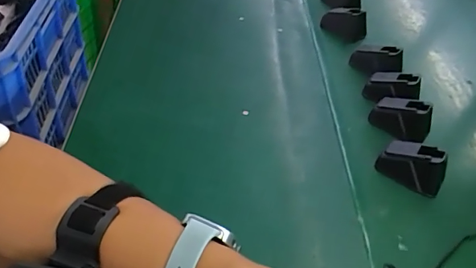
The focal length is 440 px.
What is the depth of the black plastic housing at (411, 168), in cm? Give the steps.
Endpoints: (381, 153), (442, 183)
True size: about 7.2 cm
Apparent size = sqrt((442 - 381)^2 + (183 - 153)^2) = 68 px
Depth = focal length * true size / apparent size = 440 * 7.2 / 68 = 46.6 cm
